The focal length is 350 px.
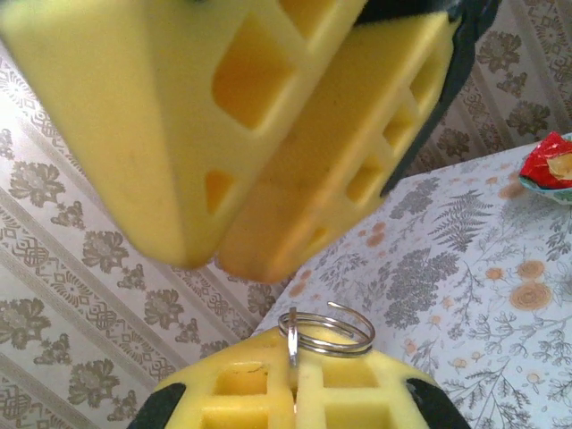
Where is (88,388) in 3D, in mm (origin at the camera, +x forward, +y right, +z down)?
(506, -295, 255)

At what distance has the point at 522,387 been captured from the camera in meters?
0.309

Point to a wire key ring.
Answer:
(326, 332)

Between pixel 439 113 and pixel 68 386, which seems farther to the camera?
pixel 68 386

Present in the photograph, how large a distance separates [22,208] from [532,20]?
0.816 m

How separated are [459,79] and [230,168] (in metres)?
0.061

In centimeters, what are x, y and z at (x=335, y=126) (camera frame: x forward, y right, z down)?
(6.7, 0.9, -1.7)

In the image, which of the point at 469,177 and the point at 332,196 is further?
the point at 469,177

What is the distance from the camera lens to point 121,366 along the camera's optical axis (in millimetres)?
537

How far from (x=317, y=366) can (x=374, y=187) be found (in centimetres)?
3.9

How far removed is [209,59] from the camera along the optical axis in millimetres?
35

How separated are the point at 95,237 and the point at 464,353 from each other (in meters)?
0.536

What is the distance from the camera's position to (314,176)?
67mm

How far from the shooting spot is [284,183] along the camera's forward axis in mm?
70

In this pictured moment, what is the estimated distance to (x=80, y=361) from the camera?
0.506 metres

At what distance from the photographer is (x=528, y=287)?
384 mm

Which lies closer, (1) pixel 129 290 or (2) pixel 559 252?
(2) pixel 559 252

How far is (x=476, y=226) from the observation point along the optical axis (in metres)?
0.516
